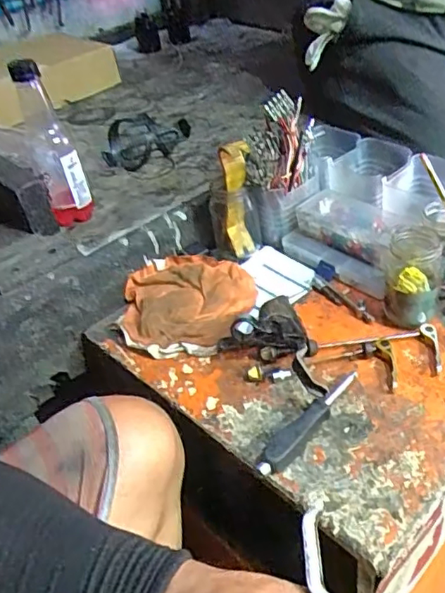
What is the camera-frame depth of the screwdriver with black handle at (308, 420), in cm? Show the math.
Opposite edges: (257, 470), (356, 376)
True size across the line of sight ~ 13.3 cm
Apparent size = sqrt((356 - 257)**2 + (470 - 376)**2) = 137 px
Focal length ~ 560 px
Distance = focal length * true size / apparent size = 560 * 13.3 / 137 = 54.4 cm
